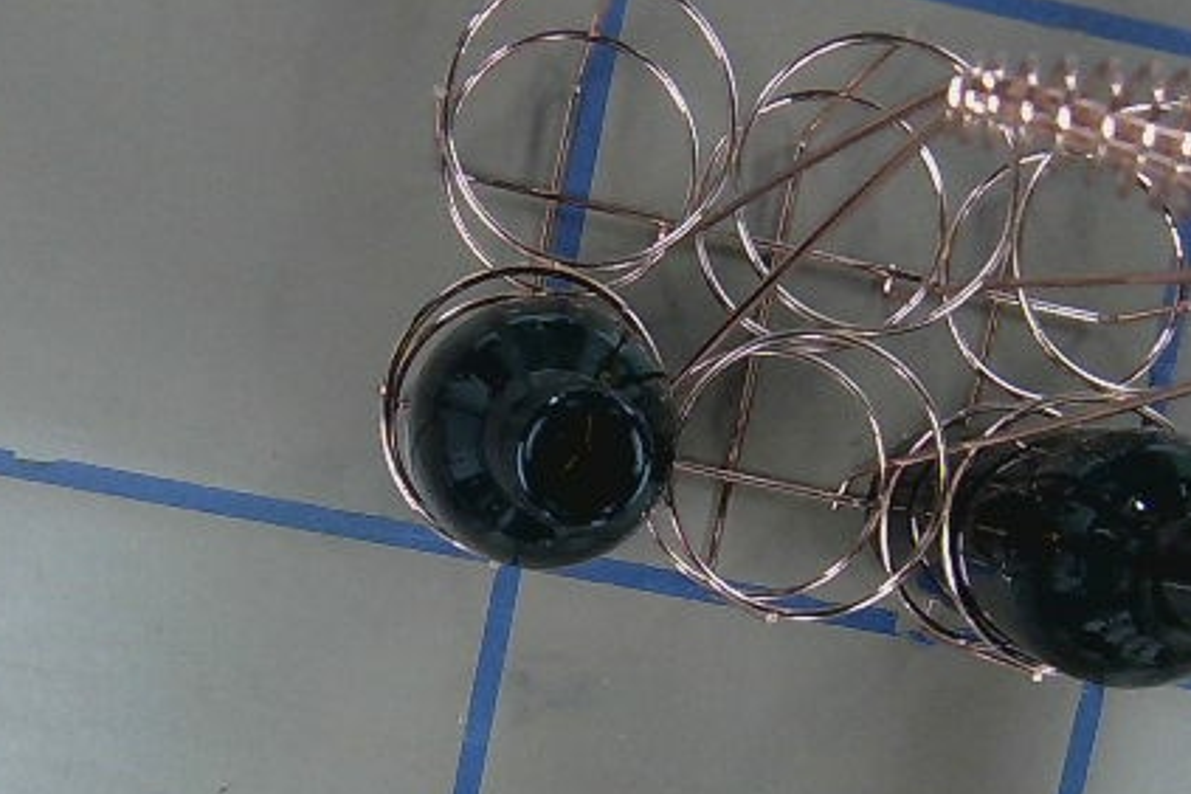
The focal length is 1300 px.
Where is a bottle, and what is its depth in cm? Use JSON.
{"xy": [542, 423], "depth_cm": 24.1}
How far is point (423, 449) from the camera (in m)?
0.335
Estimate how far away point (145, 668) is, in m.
0.493
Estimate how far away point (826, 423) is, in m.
0.498
